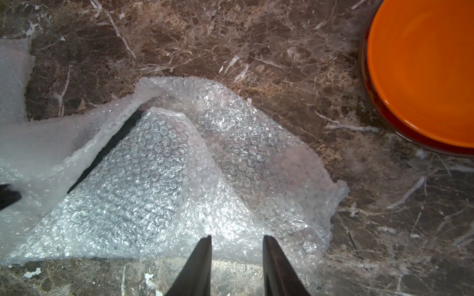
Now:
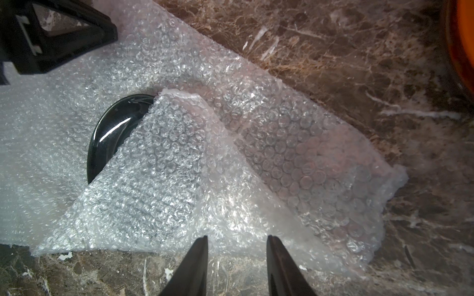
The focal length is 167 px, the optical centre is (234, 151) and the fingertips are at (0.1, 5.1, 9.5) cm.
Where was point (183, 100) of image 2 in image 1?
[169, 117]
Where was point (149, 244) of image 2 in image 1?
[128, 250]
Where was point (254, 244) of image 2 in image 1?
[226, 246]
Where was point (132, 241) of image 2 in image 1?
[111, 247]
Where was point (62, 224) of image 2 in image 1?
[38, 231]
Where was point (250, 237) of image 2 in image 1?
[223, 240]
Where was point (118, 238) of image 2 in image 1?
[96, 244]
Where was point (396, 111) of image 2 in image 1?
[337, 125]
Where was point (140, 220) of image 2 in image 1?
[121, 226]
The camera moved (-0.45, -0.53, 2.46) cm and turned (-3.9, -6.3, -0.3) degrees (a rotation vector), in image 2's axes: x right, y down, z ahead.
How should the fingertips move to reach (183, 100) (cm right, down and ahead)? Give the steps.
In image 1: (169, 117)
Lens distortion: small
Without the rotation = (169, 117) rotated by (3.9, 6.3, 0.3) degrees = (189, 106)
Parallax in x = 189 - 183 = 6 px, too small to triangulate
Depth by eye ≈ 16.2 cm
Right of the camera ≈ -5.0 cm
Down from the camera ≈ -4.6 cm
Offset = (right, down, depth) - fingertips = (-5.0, -4.6, 16.2) - (0.1, 5.1, 9.5) = (-5.1, -9.7, 6.7) cm
Between the fingers? no
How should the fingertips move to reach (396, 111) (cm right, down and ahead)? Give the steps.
In image 1: (337, 125)
Lens distortion: small
Without the rotation = (337, 125) rotated by (3.9, 6.3, 0.3) degrees = (366, 111)
Parallax in x = 366 - 396 = -30 px
Pixels from centre = 366 - 234 = 132 px
Depth = (focal length * move right - pixels from centre * move ahead) / parallax = (167 * (-0.45) - 132 * 2.46) / (-30) = (-75.15 - 324.72) / (-30) = -399.87 / (-30) = 13.3 cm
Right of the camera = (x - centre x) * depth / focal length = (396 - 234) * 13.3 / 167 = 12.9 cm
Down from the camera = (y - centre y) * depth / focal length = (111 - 151) * 13.3 / 167 = -3.2 cm
Offset = (right, down, depth) - fingertips = (12.9, -3.2, 13.3) - (0.1, 5.1, 9.5) = (12.8, -8.3, 3.8) cm
Between the fingers? no
